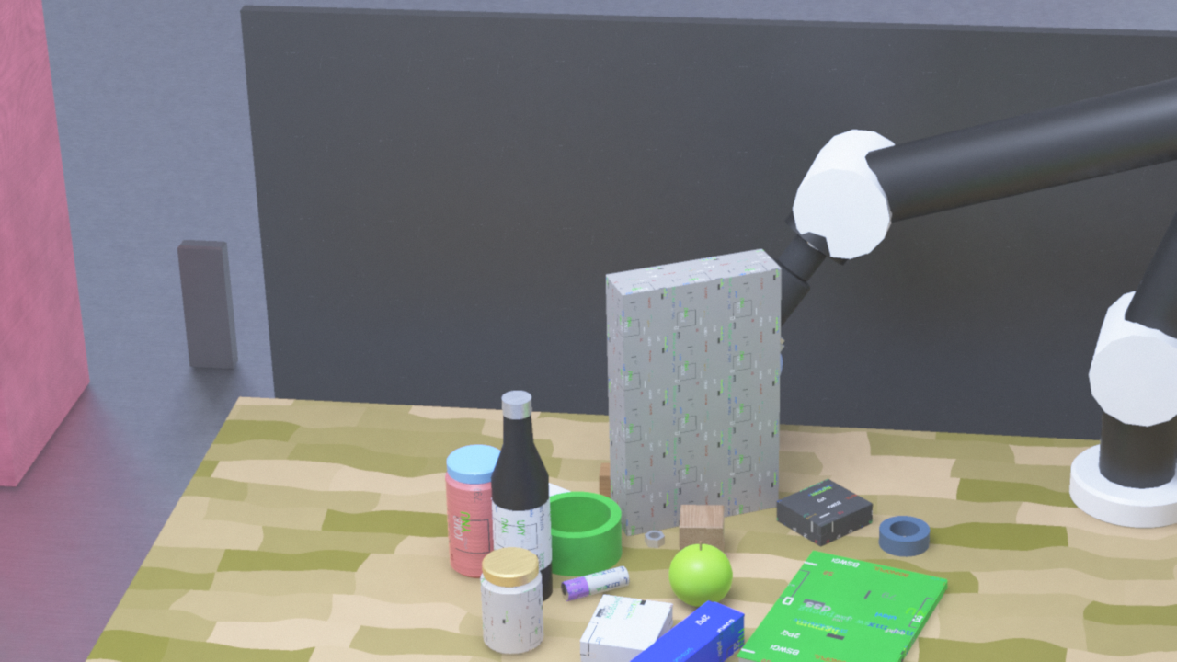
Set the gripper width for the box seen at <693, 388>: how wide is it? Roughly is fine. 0.2 m
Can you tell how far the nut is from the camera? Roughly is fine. 2.7 m
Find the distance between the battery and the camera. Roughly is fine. 2.6 m
